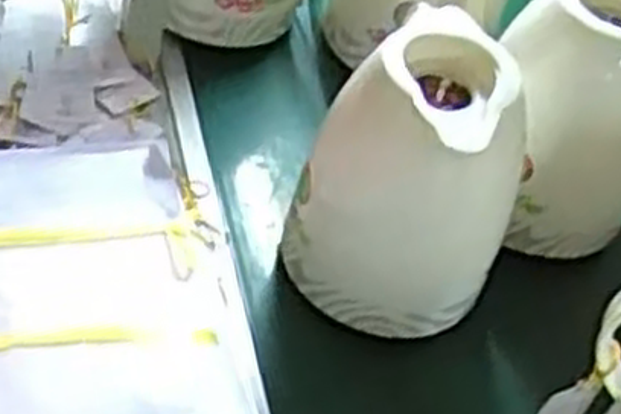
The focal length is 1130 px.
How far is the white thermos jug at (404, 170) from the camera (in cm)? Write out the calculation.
Endpoints: (475, 21), (349, 328)
True span ≈ 21.2 cm
Span in pixels = √((475 − 349)² + (328 − 21)²) = 332 px
Depth = focal length × true span ÷ span in pixels = 1130 × 21.2 ÷ 332 = 72.2 cm
